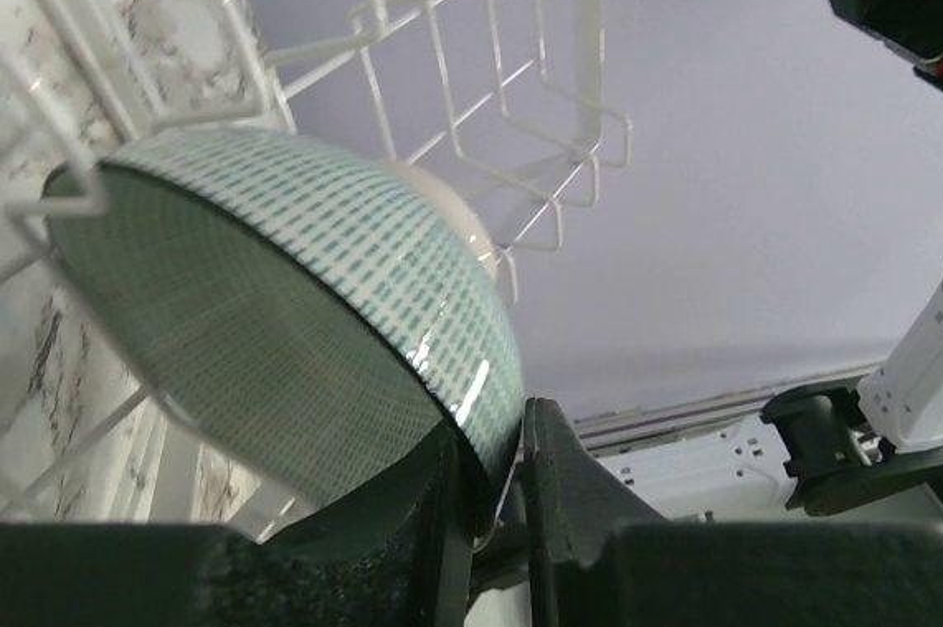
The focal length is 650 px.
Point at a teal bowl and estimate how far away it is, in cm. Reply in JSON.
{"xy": [281, 322], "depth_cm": 16.2}
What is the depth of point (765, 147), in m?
0.68
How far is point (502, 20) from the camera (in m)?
0.57
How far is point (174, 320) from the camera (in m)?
0.15
